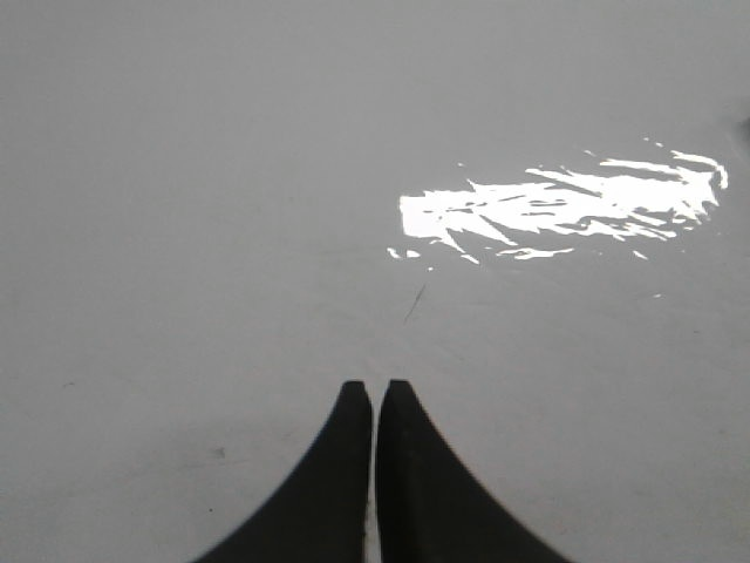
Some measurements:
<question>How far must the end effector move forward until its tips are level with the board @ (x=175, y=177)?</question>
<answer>13.0 cm</answer>
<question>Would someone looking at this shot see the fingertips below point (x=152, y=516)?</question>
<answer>no</answer>
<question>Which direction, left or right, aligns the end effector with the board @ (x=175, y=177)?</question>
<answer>left</answer>
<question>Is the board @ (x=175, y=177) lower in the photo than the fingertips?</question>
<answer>no</answer>
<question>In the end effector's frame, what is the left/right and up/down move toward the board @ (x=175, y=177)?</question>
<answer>7.7 cm left, then 2.1 cm up</answer>
